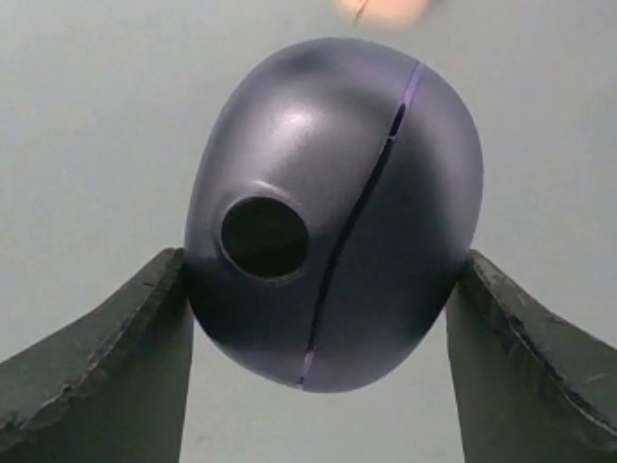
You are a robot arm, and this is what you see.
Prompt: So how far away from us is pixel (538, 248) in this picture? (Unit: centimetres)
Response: 34 centimetres

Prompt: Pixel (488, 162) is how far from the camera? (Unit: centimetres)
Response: 34 centimetres

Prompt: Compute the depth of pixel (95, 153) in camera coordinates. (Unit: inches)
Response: 13 inches

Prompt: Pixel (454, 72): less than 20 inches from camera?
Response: yes

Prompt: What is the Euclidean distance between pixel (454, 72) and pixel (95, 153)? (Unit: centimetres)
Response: 16 centimetres

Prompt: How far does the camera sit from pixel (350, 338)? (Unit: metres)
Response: 0.13 metres

